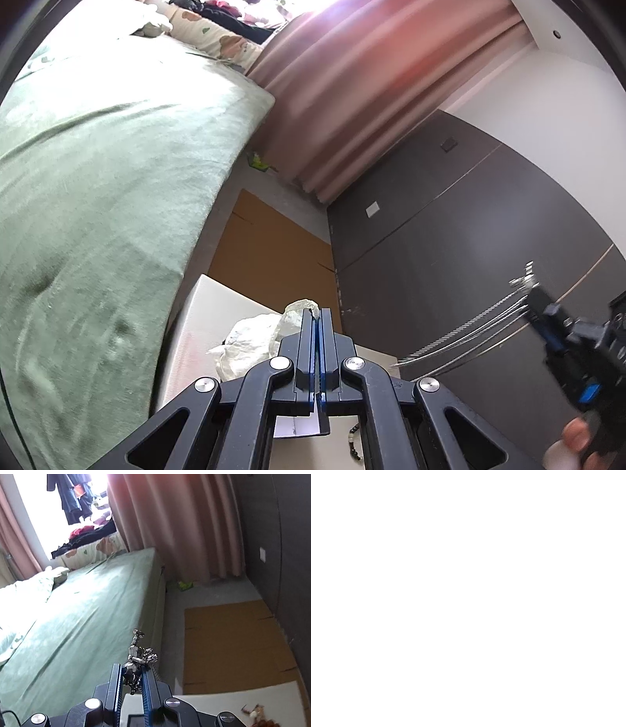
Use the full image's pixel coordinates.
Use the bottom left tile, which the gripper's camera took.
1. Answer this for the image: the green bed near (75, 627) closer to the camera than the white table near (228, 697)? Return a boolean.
False
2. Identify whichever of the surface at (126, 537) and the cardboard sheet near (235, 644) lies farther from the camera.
The surface at (126, 537)
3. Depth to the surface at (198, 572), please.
Around 157.9cm
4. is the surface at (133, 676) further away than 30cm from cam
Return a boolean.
False
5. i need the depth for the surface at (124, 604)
Around 81.5cm
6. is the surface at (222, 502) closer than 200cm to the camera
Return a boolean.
True
